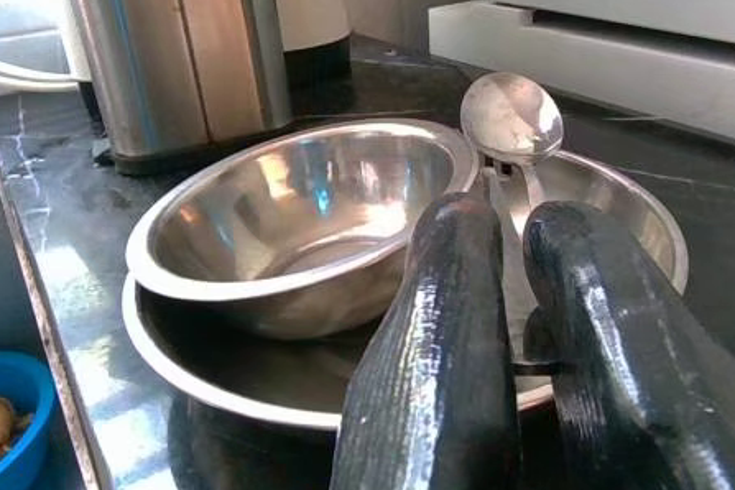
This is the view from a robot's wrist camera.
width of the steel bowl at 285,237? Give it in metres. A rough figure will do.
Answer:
0.11 m
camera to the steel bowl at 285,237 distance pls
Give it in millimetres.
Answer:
250 mm
